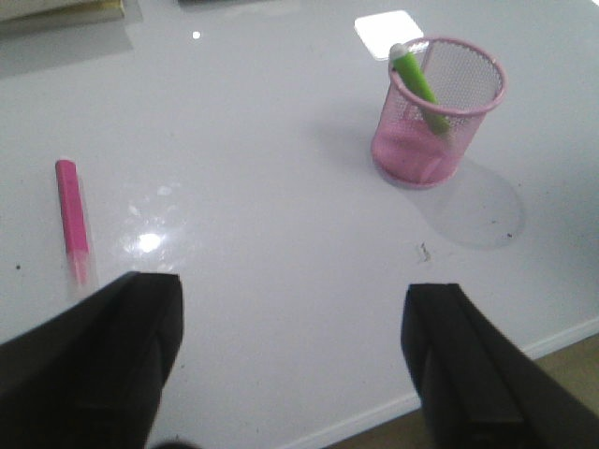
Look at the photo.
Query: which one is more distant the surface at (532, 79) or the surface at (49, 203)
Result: My answer is the surface at (532, 79).
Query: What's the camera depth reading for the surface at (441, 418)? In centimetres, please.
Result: About 8 centimetres.
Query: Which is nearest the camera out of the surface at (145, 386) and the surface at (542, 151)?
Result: It looks like the surface at (145, 386) is nearer.
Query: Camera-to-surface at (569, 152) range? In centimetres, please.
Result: Approximately 44 centimetres.
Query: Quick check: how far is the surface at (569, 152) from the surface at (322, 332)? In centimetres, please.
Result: Somewhere around 30 centimetres.
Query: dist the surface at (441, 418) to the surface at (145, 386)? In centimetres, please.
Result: The distance is about 5 centimetres.
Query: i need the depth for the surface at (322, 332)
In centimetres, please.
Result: Somewhere near 33 centimetres.
